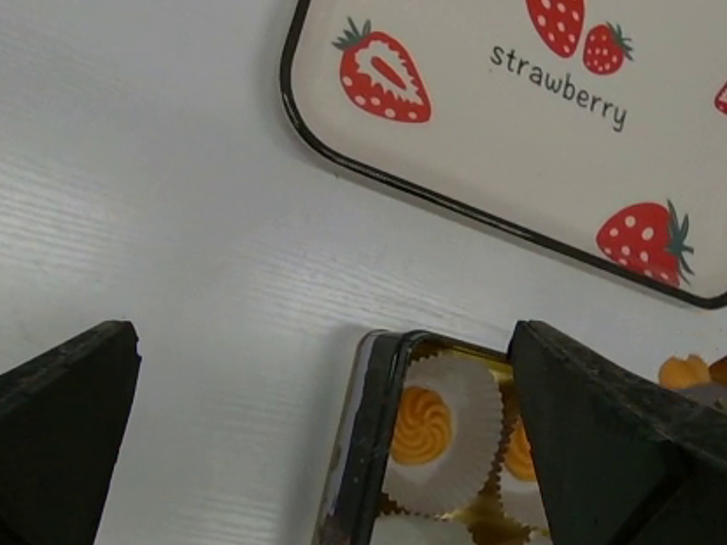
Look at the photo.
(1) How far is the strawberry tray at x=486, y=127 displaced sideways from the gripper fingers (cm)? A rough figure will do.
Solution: 9 cm to the right.
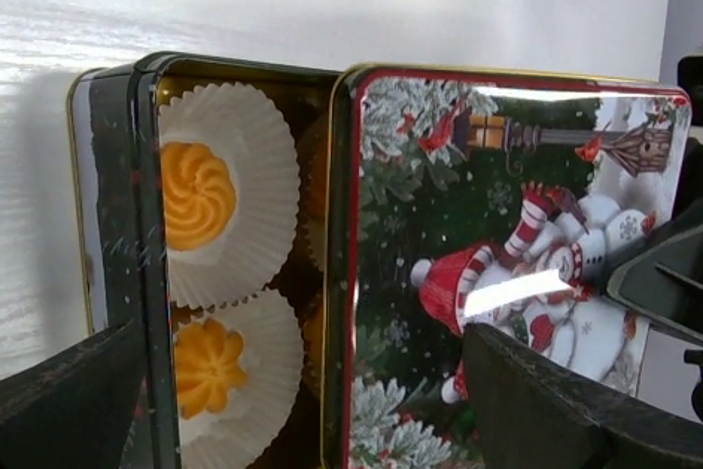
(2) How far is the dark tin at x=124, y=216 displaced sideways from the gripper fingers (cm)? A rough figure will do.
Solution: 6 cm to the left.
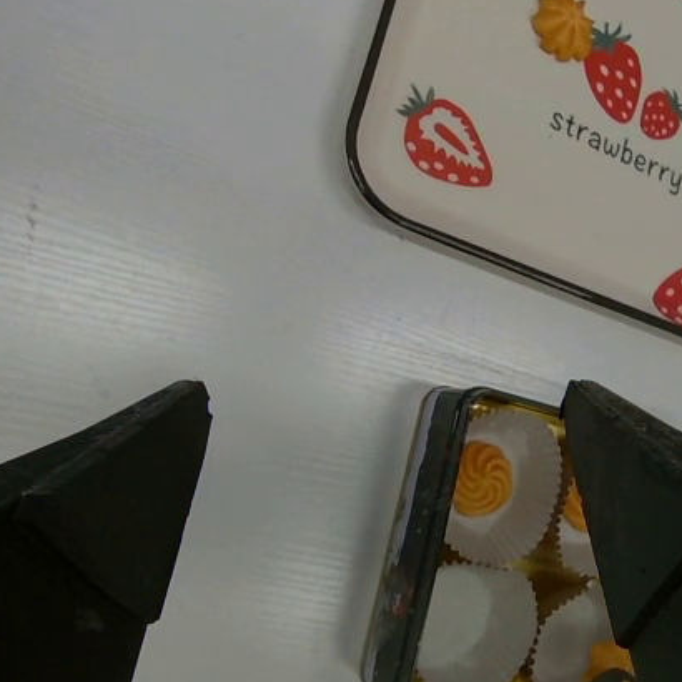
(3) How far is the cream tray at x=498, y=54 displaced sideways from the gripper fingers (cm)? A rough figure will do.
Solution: 6 cm to the right.
